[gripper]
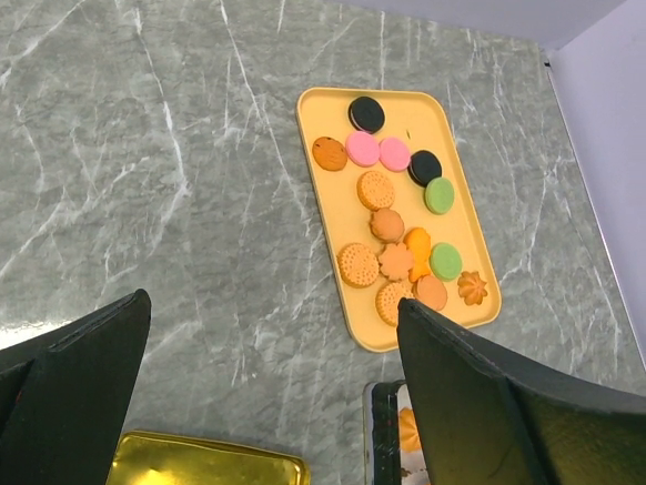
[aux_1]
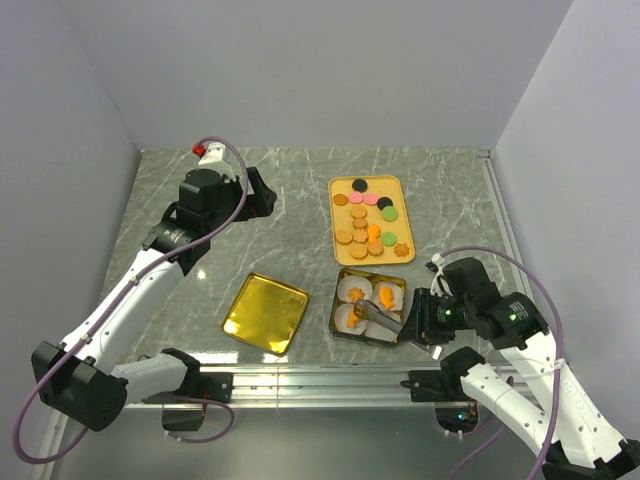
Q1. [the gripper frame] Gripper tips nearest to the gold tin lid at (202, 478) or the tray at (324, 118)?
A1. The gold tin lid is closer.

